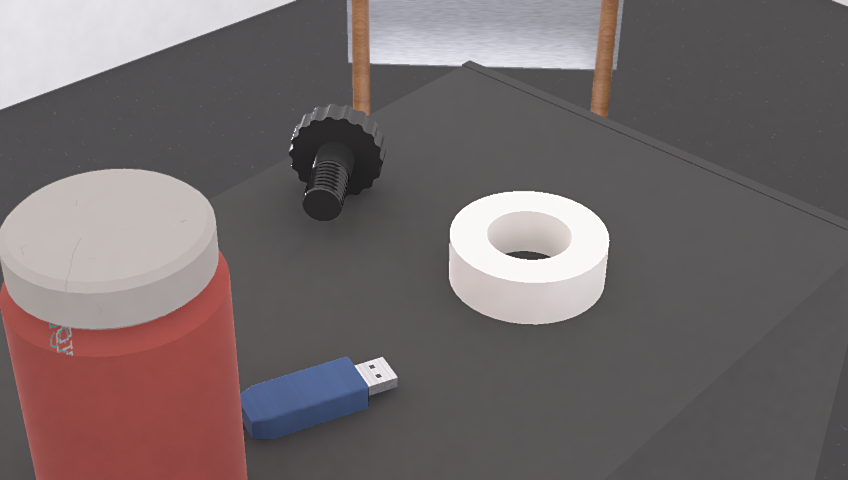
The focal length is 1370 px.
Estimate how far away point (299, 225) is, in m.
0.551
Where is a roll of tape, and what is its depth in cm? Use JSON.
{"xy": [523, 280], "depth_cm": 49.1}
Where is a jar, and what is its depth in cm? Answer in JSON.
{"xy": [122, 330], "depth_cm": 34.3}
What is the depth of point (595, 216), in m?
0.525
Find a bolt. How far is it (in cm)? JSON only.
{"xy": [335, 157], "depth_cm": 54.3}
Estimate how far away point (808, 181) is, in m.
3.052
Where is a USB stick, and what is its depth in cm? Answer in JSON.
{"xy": [313, 396], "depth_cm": 45.3}
